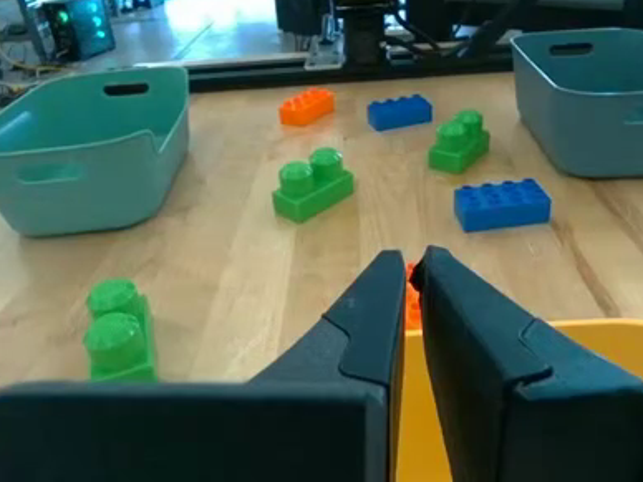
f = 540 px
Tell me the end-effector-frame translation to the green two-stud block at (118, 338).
Left 133 mm, then down 107 mm, then forward 130 mm.
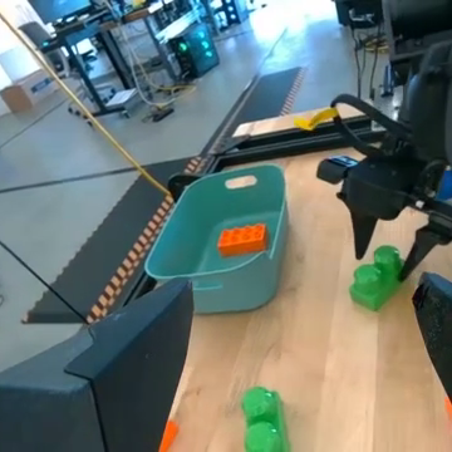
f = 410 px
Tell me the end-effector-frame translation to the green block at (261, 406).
Left 15 mm, then down 191 mm, then forward 164 mm.
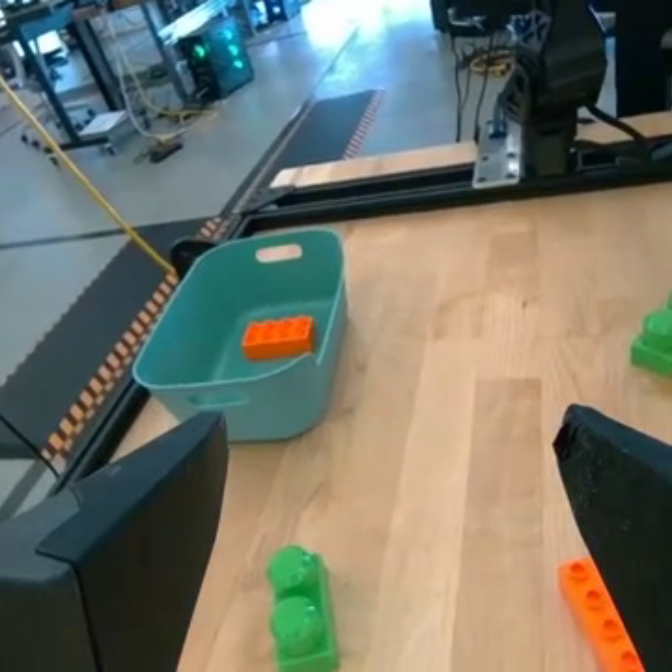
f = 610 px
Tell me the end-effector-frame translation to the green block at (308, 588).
Left 27 mm, then down 190 mm, then forward 174 mm.
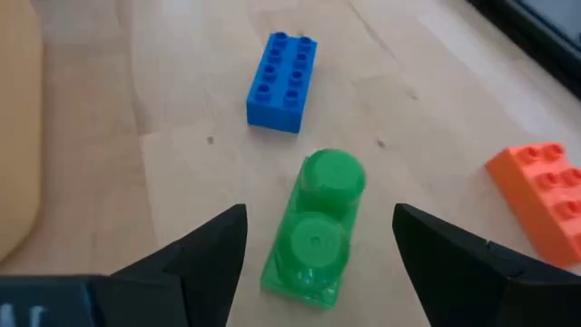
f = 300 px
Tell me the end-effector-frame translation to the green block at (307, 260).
Left 6 mm, then down 6 mm, then back 18 mm.
